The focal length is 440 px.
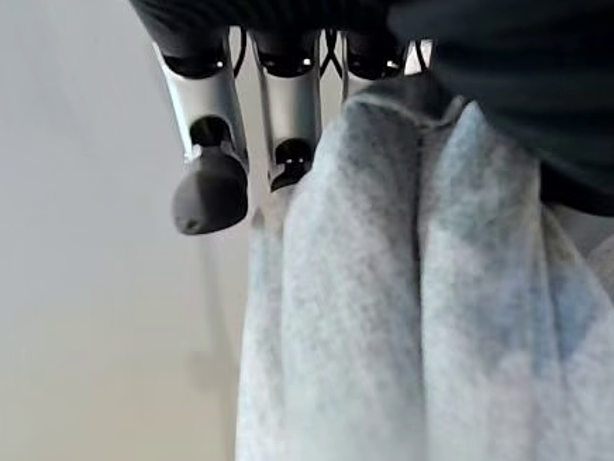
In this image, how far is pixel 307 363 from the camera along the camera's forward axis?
0.069m

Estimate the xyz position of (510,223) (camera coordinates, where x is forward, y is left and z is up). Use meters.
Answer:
(0.064, -0.030, 0.001)

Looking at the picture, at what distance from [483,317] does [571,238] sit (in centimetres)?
2.9

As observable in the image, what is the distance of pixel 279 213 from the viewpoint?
9.6 centimetres

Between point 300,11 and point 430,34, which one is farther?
point 300,11

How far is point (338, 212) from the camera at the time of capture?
7.2 cm

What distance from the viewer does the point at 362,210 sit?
0.071 meters

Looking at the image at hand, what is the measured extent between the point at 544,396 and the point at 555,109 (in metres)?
0.039

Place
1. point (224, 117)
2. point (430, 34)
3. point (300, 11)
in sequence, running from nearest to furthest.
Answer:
point (430, 34) < point (300, 11) < point (224, 117)

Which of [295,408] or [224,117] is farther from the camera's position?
[224,117]

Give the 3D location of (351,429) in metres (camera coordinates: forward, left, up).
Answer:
(0.063, -0.006, -0.028)

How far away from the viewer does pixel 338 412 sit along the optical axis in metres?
0.064

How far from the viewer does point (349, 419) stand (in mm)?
63

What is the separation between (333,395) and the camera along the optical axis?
0.065 m

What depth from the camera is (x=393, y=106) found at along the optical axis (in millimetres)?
77

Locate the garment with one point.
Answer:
(427, 348)

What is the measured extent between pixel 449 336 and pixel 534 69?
0.122 feet

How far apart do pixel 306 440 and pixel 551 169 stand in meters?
0.058
